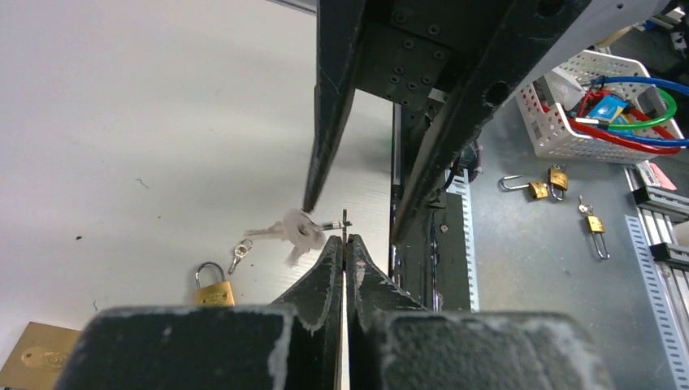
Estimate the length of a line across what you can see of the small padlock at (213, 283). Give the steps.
Physical span ~ 3.7 cm
Opposite edges: (195, 284), (229, 283)
Apparent span = sqrt((229 - 195)**2 + (284 - 283)**2) = 34 px
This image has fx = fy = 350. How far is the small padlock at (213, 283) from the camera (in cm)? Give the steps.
Distance from the camera = focal length * physical span / apparent span = 350 * 3.7 / 34 = 38.1 cm
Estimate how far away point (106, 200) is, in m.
0.381
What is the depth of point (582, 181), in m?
0.645
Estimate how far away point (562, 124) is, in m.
0.566
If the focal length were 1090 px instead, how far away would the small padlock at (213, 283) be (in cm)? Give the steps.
Distance from the camera = focal length * physical span / apparent span = 1090 * 3.7 / 34 = 118.6 cm
